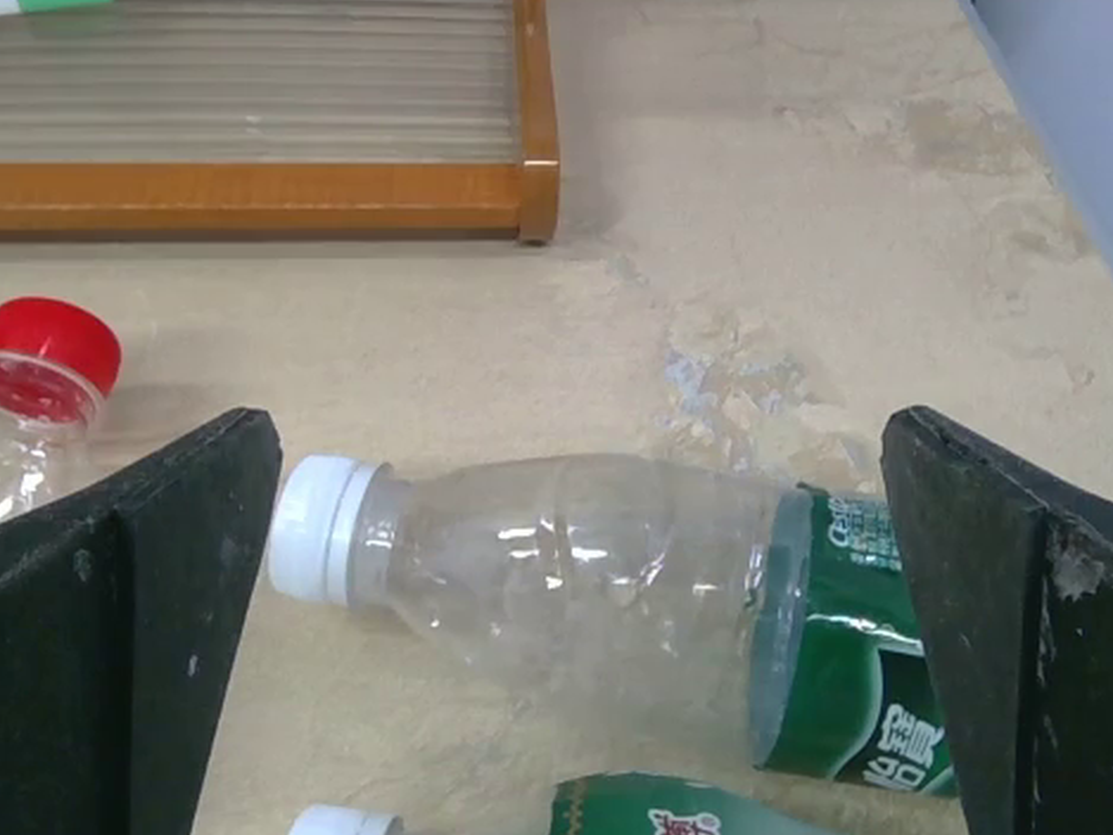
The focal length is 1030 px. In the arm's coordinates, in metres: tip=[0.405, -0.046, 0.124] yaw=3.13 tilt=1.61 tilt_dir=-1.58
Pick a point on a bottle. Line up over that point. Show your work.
Bottle: at (670, 596)
Spot straight below the gripper: (558, 651)
Offset right in the image ≈ 0.021 m
Offset up in the image ≈ 0.004 m
Image right, in the arm's axes = (cos(yaw), sin(yaw)) = (cos(3.13), sin(3.13)) = (-1.000, 0.012)
Image up, in the arm's axes = (-sin(yaw), cos(yaw)) = (-0.012, -1.000)
Move = offset right · image right + offset up · image up = 0.021 · (-1.000, 0.012) + 0.004 · (-0.012, -1.000) = (-0.021, -0.004) m
Target = tip + move = (0.405, -0.046) + (-0.021, -0.004) = (0.384, -0.050) m
Length of the move = √((-0.021)² + (-0.004)²) = 0.021 m
Lined up to begin with (within 0.02 m)? 0.021 ≥ 0.02, so no
